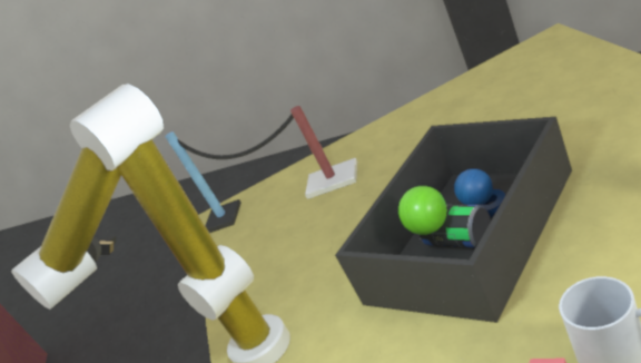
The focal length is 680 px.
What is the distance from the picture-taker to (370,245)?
1.184 metres

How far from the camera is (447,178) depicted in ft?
4.523

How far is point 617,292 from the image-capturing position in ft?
2.828

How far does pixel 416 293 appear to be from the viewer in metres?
1.073

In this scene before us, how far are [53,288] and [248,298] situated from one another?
0.985ft

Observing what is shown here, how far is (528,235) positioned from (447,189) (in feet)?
0.941

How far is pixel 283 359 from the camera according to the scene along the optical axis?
1161mm

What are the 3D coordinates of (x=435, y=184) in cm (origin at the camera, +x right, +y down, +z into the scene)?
(22.9, 0.5, 134.4)

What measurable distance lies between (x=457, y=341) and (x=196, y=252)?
0.422 meters

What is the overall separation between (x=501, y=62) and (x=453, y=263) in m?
0.902

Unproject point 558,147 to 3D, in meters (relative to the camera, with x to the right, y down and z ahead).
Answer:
(0.420, -0.060, 1.184)

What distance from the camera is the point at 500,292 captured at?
3.336ft

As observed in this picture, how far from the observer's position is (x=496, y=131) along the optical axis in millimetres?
1260

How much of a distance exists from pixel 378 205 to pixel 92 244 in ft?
1.688

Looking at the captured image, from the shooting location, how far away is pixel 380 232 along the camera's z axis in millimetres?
1206

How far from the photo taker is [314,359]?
112.6cm

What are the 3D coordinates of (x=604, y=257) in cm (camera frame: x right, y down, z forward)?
(43.7, 11.7, 102.0)
